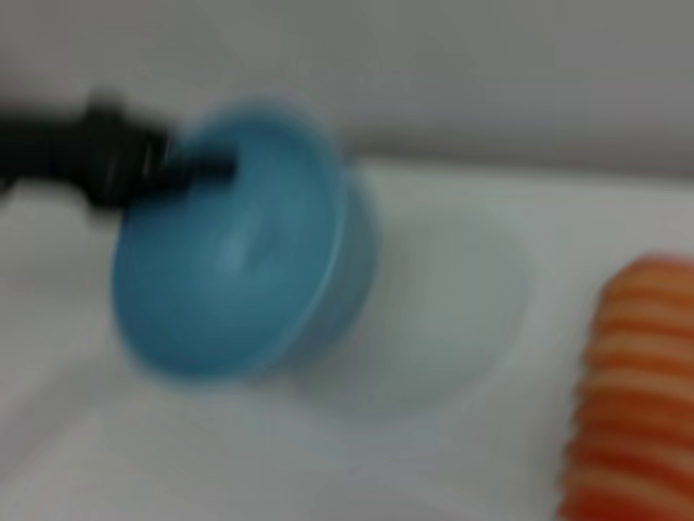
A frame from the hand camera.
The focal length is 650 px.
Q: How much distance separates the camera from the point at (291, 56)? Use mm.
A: The camera is 515 mm from the point at (291, 56).
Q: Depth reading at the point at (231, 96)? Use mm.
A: Depth: 598 mm.
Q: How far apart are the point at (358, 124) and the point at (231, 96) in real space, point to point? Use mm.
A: About 126 mm apart.
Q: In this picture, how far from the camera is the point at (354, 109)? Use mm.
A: The camera is 542 mm from the point at (354, 109).
